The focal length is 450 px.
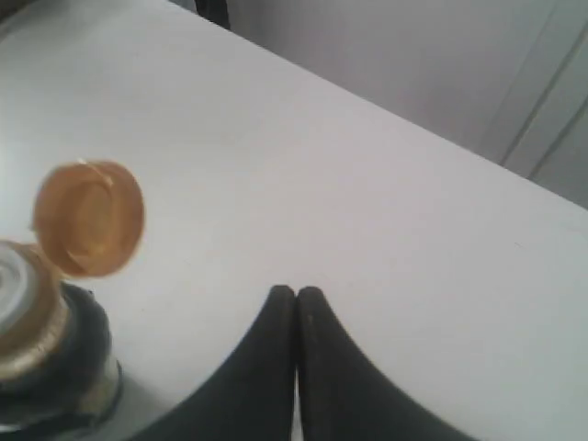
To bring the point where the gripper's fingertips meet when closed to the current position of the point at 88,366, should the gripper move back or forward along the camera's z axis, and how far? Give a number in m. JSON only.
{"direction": "forward", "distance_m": 0.110}

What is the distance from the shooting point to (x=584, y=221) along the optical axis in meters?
0.41

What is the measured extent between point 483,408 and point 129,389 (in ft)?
0.84

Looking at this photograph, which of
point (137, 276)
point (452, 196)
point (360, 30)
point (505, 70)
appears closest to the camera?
point (137, 276)

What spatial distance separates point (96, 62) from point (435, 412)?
49.5 centimetres

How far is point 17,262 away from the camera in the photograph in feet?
0.65

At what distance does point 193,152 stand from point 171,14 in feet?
0.78

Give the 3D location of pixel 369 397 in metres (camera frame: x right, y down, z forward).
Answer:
(0.012, 0.030, 0.070)

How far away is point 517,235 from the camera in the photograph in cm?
40.6

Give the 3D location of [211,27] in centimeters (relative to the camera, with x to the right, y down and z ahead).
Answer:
(-10.1, -21.8, 57.0)

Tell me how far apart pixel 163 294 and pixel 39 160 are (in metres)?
0.19

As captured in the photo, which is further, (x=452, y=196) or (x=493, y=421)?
(x=452, y=196)

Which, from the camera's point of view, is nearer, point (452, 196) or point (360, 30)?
point (452, 196)

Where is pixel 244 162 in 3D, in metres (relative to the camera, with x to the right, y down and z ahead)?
(-0.048, -0.039, 0.450)

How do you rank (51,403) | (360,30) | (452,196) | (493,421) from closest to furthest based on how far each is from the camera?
(51,403) → (493,421) → (452,196) → (360,30)

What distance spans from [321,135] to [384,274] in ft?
0.54

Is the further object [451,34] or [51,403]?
[451,34]

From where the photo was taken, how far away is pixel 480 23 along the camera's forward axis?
31.90 inches

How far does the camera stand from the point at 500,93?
0.87 m

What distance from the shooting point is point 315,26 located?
1.06 metres

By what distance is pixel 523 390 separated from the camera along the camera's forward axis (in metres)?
0.34

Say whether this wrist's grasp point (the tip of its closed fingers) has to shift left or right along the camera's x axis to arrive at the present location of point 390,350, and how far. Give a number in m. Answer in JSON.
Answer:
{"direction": "right", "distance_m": 0.075}

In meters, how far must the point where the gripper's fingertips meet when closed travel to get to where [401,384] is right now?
0.25

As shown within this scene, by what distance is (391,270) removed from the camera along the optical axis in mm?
387

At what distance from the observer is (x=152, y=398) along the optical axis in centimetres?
32.9

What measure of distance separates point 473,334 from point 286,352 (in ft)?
1.02

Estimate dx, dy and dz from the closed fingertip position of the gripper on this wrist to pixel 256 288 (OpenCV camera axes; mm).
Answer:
(-29, 41, 257)
